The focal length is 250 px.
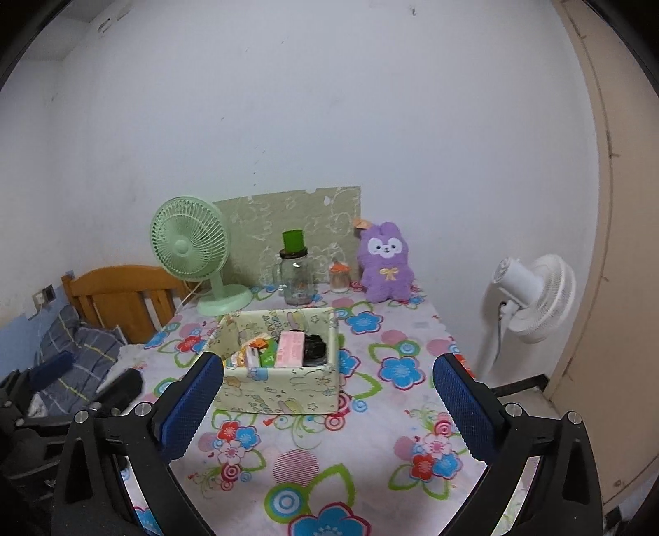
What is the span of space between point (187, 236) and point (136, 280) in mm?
510

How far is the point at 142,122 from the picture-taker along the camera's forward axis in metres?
0.571

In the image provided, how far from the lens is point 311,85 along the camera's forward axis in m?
0.553

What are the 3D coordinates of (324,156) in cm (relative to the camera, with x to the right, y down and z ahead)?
(-0.9, -34.8, 63.8)

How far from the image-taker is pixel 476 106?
539mm

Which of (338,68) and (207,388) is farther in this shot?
(338,68)

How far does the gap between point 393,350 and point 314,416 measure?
7.87 inches

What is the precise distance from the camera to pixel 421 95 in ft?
1.795

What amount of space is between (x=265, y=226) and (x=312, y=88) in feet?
1.428

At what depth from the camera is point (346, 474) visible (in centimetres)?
23.9

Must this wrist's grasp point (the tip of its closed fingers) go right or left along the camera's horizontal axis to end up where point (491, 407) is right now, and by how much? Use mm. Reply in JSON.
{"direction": "right", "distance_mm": 55}

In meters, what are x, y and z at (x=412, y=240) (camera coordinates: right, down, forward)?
(0.255, -0.125, 0.721)

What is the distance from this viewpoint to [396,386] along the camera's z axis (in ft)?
1.210

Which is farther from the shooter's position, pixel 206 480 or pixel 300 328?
pixel 300 328

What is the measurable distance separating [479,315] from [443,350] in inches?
20.01

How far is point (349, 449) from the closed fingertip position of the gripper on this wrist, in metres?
0.229

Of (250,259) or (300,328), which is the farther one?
(250,259)

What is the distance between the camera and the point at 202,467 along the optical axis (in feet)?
0.785

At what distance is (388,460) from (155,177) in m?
0.960

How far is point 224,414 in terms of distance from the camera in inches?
13.12

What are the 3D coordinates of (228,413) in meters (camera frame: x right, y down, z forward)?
(-0.152, 0.202, 0.334)

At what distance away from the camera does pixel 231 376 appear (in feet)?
0.965

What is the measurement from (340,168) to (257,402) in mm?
601

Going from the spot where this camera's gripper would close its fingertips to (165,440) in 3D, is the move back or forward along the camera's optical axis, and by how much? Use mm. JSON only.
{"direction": "back", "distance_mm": 73}

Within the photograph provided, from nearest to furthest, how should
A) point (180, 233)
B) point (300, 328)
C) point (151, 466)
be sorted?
1. point (151, 466)
2. point (300, 328)
3. point (180, 233)

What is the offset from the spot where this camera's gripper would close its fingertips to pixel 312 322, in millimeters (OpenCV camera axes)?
(-27, 32, 301)

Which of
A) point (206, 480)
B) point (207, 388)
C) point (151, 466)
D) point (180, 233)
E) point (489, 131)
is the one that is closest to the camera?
point (151, 466)
